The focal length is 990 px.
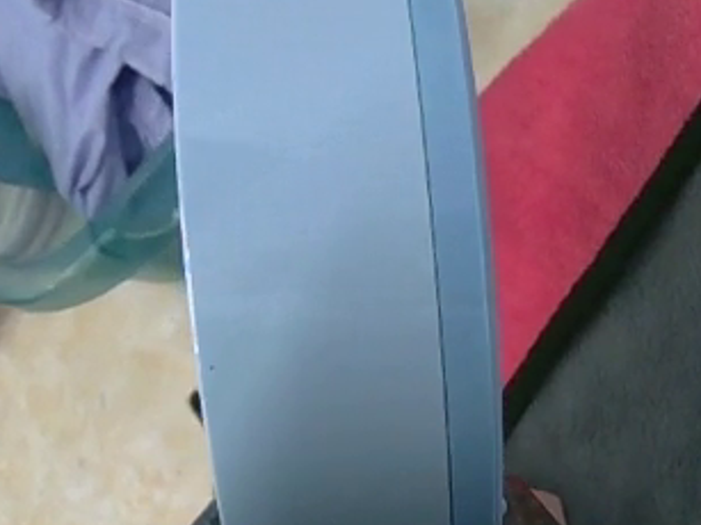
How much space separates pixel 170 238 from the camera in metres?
0.38

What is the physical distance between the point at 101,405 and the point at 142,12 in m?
0.18

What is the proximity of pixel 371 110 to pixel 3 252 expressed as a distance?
0.36 m

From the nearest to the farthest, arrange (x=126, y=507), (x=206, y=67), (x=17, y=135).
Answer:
(x=206, y=67), (x=126, y=507), (x=17, y=135)

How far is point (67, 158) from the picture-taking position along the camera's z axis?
0.47 meters

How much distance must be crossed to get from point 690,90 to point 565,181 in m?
0.05

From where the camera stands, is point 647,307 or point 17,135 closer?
point 647,307

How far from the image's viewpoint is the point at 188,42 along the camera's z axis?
10.3 cm

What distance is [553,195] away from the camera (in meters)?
0.34

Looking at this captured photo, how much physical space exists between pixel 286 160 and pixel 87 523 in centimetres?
40.1

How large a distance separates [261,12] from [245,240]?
2.4 centimetres

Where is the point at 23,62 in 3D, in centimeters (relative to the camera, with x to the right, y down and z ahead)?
(-15.6, -9.5, 49.6)

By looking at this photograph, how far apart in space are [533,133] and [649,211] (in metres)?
0.05

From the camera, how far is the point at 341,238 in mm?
99

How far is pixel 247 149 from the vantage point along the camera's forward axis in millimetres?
99

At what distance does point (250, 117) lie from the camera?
10.0cm

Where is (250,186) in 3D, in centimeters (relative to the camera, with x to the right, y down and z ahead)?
(-1.0, -0.7, 9.9)

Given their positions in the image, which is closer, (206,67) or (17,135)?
(206,67)

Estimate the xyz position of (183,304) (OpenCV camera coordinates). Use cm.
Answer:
(-7.5, 2.0, 45.9)

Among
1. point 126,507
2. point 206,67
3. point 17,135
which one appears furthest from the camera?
point 17,135

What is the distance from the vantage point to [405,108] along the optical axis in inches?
3.98

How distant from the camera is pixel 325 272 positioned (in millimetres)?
99
